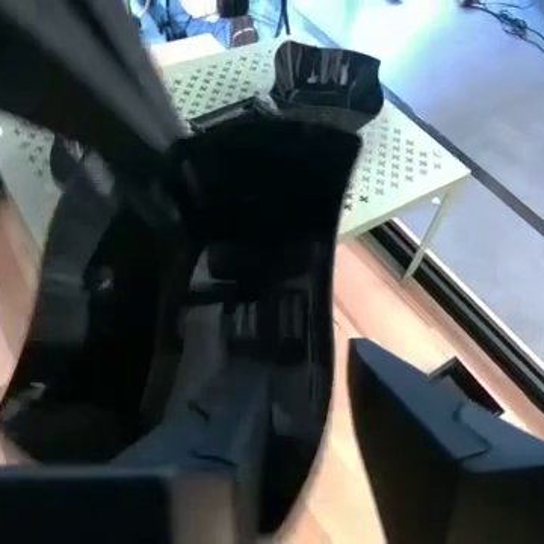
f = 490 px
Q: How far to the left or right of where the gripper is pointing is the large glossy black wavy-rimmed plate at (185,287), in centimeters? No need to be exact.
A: 3 cm to the left.
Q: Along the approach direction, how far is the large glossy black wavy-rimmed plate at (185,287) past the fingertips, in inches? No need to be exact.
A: 1 in.
